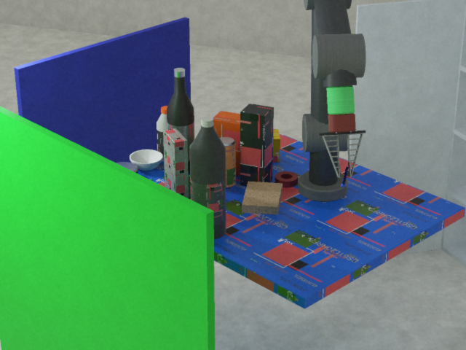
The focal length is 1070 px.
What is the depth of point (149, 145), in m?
3.49
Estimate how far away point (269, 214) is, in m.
2.81
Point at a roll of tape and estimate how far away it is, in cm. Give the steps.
Pixel: (287, 179)
Edge pixels: (275, 179), (297, 179)
Apparent size = 297 − 275 = 22 px
Physical size ≈ 6.0 cm
Distance = focal length × physical size / apparent size = 1070 × 6.0 / 22 = 291.8 cm
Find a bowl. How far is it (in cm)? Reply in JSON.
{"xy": [146, 159], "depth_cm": 308.6}
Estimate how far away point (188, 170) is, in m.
3.02
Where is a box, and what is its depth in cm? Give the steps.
Pixel: (262, 197)
Edge pixels: (243, 196), (281, 199)
Apparent size = √((281 − 243)² + (199 − 196)²) = 38 px
Physical size ≈ 9.8 cm
Distance = focal length × physical size / apparent size = 1070 × 9.8 / 38 = 275.9 cm
